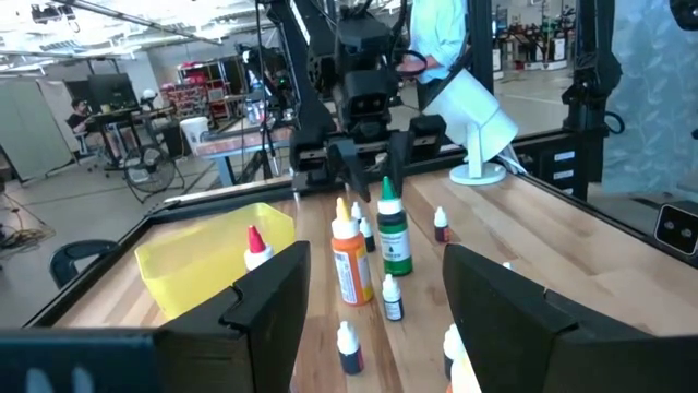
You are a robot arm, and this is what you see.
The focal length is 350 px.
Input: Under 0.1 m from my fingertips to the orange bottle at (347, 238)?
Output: no
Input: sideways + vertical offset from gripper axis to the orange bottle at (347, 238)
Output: left 0.015 m / down 0.105 m
